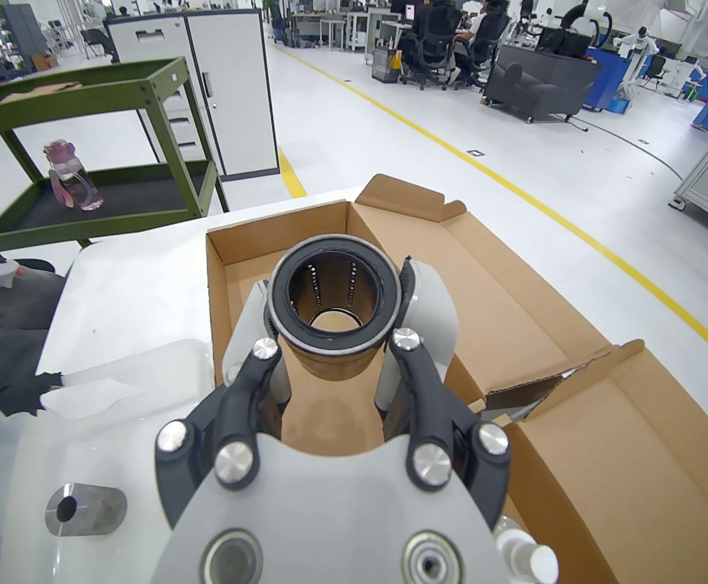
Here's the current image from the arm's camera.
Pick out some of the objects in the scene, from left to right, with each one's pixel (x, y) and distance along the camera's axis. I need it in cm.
1. pink water bottle: [71, 184]; 79.1 cm
2. white metal cabinet: [166, 37]; 125.5 cm
3. white metal cabinet: [185, 134]; 157.1 cm
4. white metal cabinet: [230, 56]; 139.8 cm
5. black office chair: [279, 24]; 503.7 cm
6. black office chair: [433, 51]; 327.0 cm
7. black office chair: [482, 52]; 323.5 cm
8. black office chair: [523, 26]; 264.3 cm
9. open cardboard box: [610, 457]; 20.5 cm
10. blue cabinet: [614, 67]; 278.5 cm

